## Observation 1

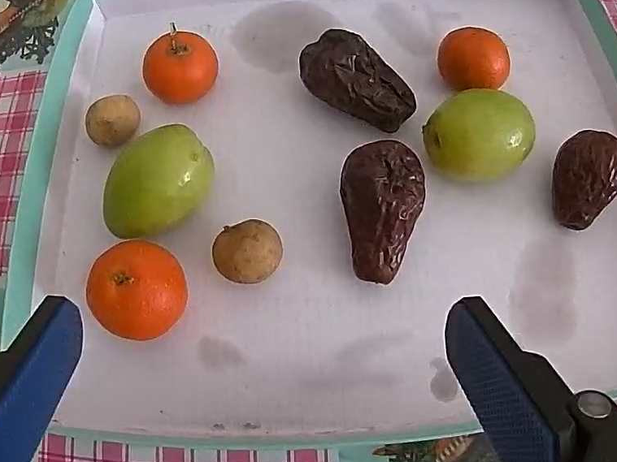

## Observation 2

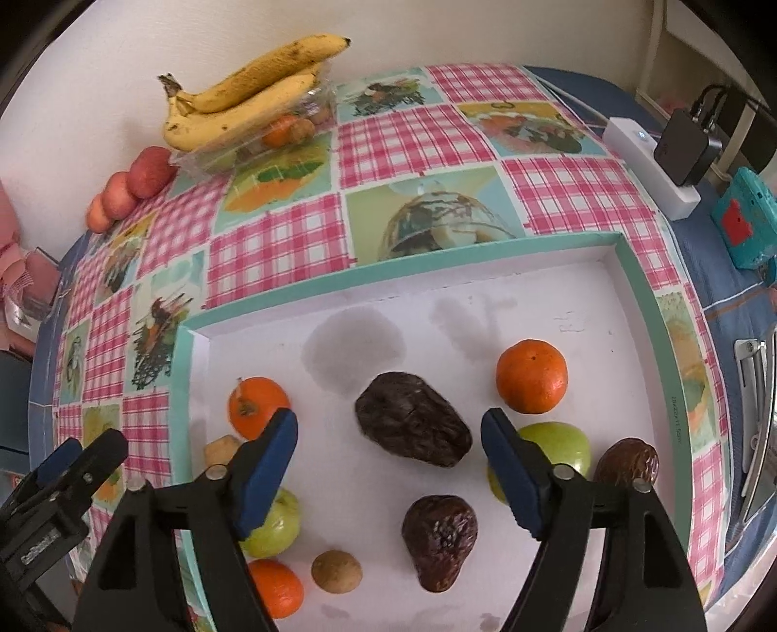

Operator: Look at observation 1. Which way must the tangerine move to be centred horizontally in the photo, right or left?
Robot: right
